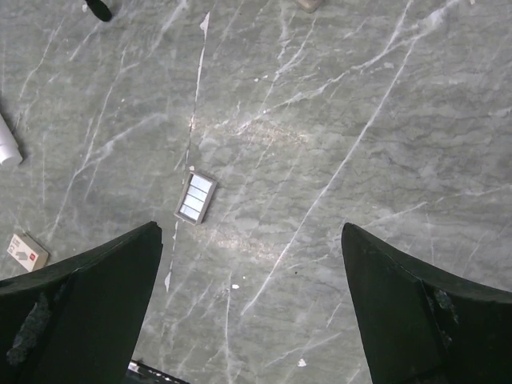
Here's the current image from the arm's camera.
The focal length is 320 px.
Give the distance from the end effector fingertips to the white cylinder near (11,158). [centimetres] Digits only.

43.5

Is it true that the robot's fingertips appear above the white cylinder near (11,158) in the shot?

no

